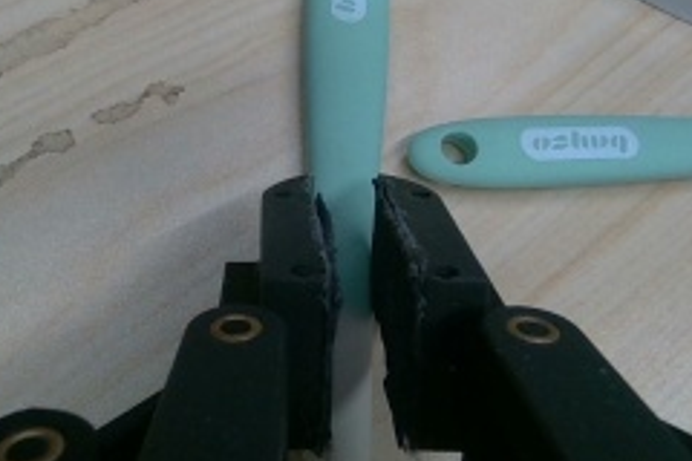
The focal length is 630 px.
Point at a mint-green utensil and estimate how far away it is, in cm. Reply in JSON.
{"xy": [526, 151], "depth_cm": 11.9}
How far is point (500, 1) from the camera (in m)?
0.144
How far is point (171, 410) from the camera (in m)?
0.058
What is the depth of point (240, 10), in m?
0.136
